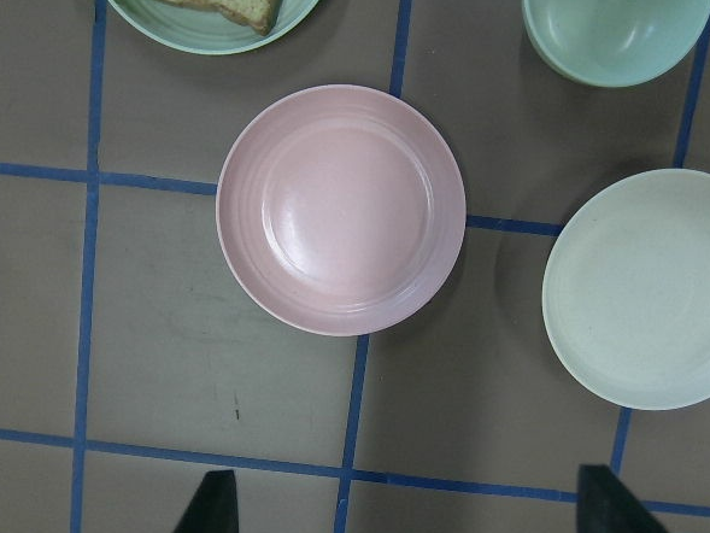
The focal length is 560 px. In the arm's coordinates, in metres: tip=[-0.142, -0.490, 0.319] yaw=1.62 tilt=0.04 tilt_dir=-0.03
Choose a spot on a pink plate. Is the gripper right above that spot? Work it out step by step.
Pink plate: pixel (340, 209)
Spot straight below the gripper: (375, 291)
Offset right in the picture ≈ -0.030 m
Offset up in the picture ≈ 0.070 m
Picture right, in the arm's axes = (cos(yaw), sin(yaw)) = (cos(1.62), sin(1.62)) = (-0.049, 0.999)
Picture up, in the arm's axes = (-sin(yaw), cos(yaw)) = (-0.999, -0.049)
Move = offset right × picture right + offset up × picture up = -0.030 × (-0.049, 0.999) + 0.070 × (-0.999, -0.049) = (-0.068, -0.033) m
Goal = tip + move = (-0.142, -0.490) + (-0.068, -0.033) = (-0.210, -0.523) m
Length of the move = √((-0.068)² + (-0.033)²) = 0.076 m
Lined up (within 0.02 m)? 0.076 ≥ 0.02, so no
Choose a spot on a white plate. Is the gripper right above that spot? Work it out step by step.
White plate: pixel (647, 291)
Spot straight below the gripper: (375, 291)
Offset right in the picture ≈ 0.233 m
Offset up in the picture ≈ -0.002 m
Picture right, in the arm's axes = (cos(yaw), sin(yaw)) = (cos(1.62), sin(1.62)) = (-0.049, 0.999)
Picture up, in the arm's axes = (-sin(yaw), cos(yaw)) = (-0.999, -0.049)
Move = offset right × picture right + offset up × picture up = 0.233 × (-0.049, 0.999) + (-0.002) × (-0.999, -0.049) = (-0.009, 0.233) m
Goal = tip + move = (-0.142, -0.490) + (-0.009, 0.233) = (-0.151, -0.257) m
Length of the move = √((-0.009)² + 0.233²) = 0.233 m
Lined up (within 0.02 m)? 0.233 ≥ 0.02, so no
